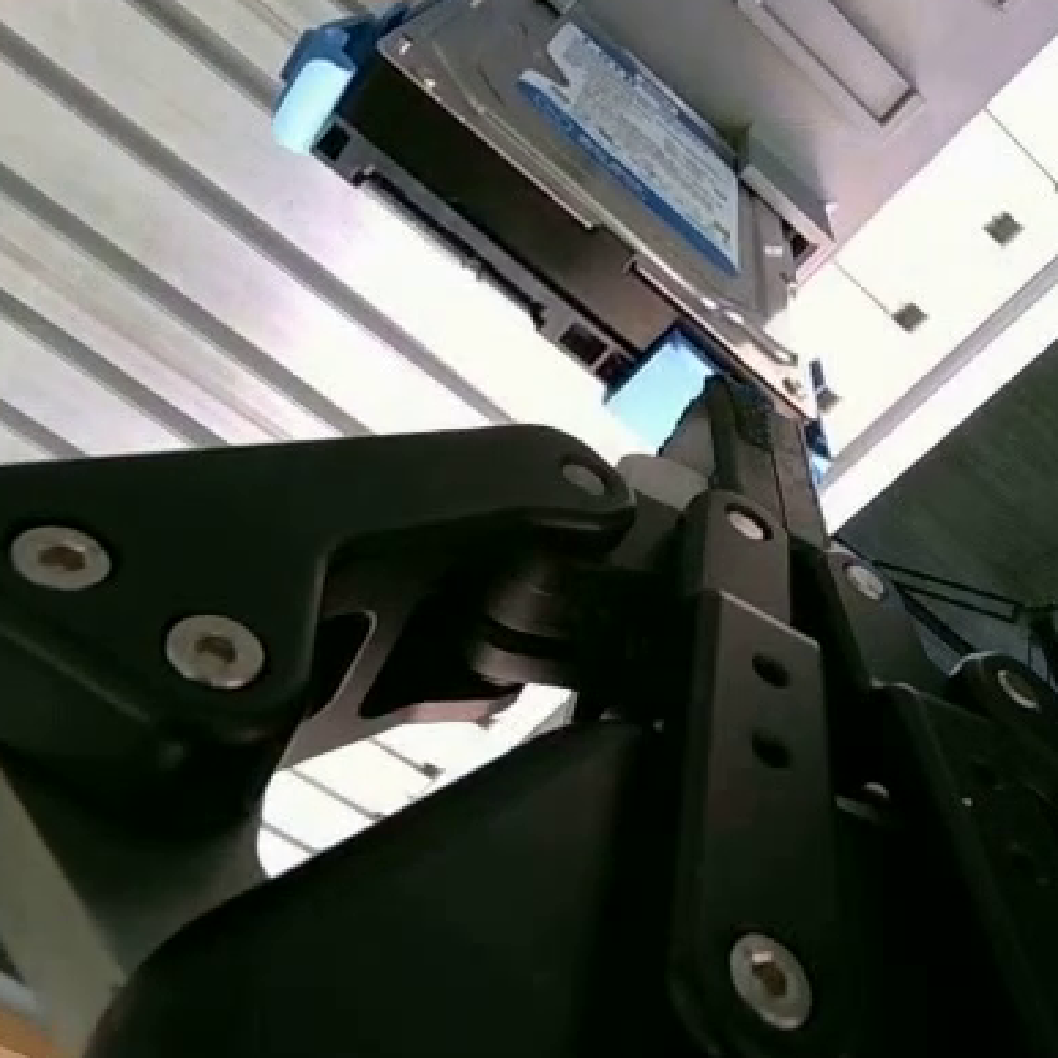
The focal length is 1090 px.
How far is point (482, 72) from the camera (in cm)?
19.7
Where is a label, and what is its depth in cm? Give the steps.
Position in the image: (605, 105)
Opposite edges: (551, 55), (739, 222)
Size in pixels = sqrt((739 - 551)^2 + (222 - 55)^2) = 251 px
Physical size: about 5.7 cm
Distance = focal length * physical size / size in pixels = 1090 * 5.7 / 251 = 24.8 cm
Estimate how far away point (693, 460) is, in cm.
14.2
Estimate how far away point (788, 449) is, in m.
0.151
